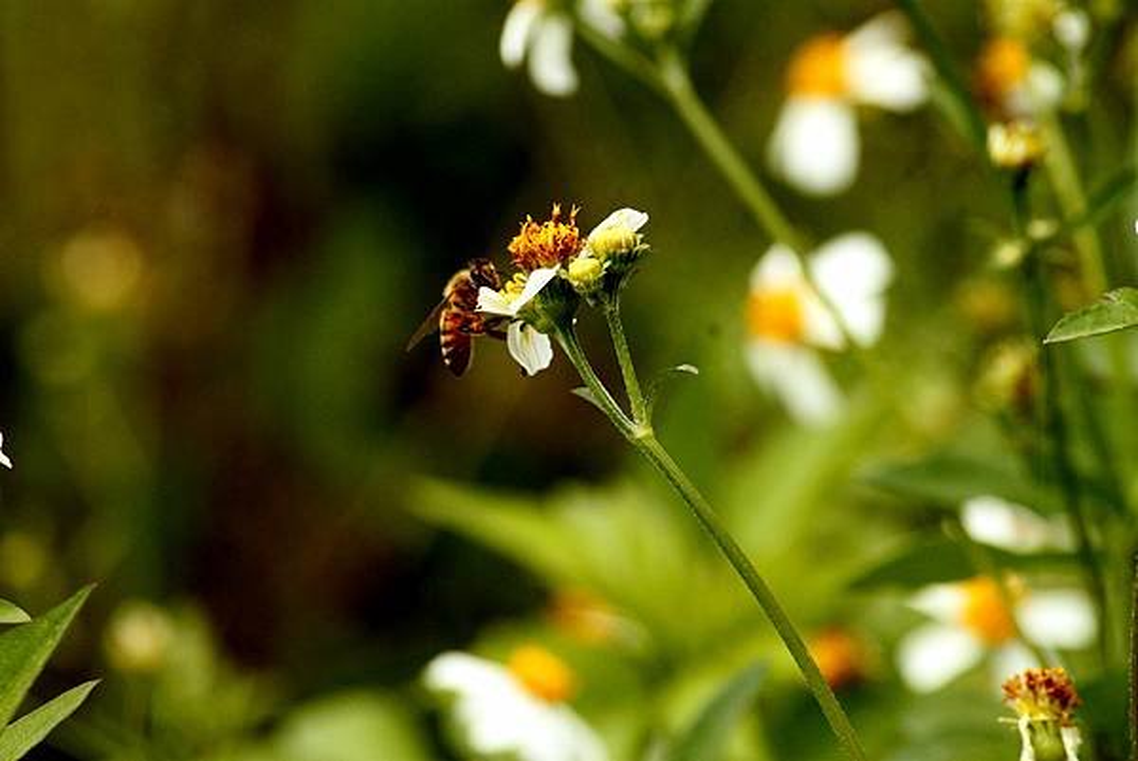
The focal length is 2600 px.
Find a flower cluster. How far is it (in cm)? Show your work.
Position in the image: (560, 278)
Edge pixels: (507, 331), (634, 209)
Size in pixels = √((634 - 507)² + (331 - 209)²) = 176 px
Actual size ≈ 1.9 cm
Distance from the camera = focal length · actual size / size in pixels = 2600 · 1.9 / 176 = 28.1 cm
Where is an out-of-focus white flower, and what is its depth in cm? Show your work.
Position in the image: (989, 631)
Edge pixels: (898, 649), (1093, 610)
Size in pixels = √((1093 - 898)² + (649 - 610)²) = 199 px
Actual size ≈ 3.1 cm
Distance from the camera = focal length · actual size / size in pixels = 2600 · 3.1 / 199 = 40.5 cm
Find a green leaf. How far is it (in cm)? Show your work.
Position in the image: (956, 481)
Edge pixels: (865, 473), (1053, 500)
Size in pixels = √((1053 - 865)² + (500 - 473)²) = 190 px
Actual size ≈ 2.5 cm
Distance from the camera = focal length · actual size / size in pixels = 2600 · 2.5 / 190 = 34.2 cm
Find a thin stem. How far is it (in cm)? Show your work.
Position in the image: (626, 363)
Edge pixels: (607, 300), (643, 424)
Size in pixels = √((643 - 607)² + (424 - 300)²) = 129 px
Actual size ≈ 1.3 cm
Distance from the camera = focal length · actual size / size in pixels = 2600 · 1.3 / 129 = 26.2 cm
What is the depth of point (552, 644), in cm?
42.5
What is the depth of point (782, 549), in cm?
43.3
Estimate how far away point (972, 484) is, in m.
0.350
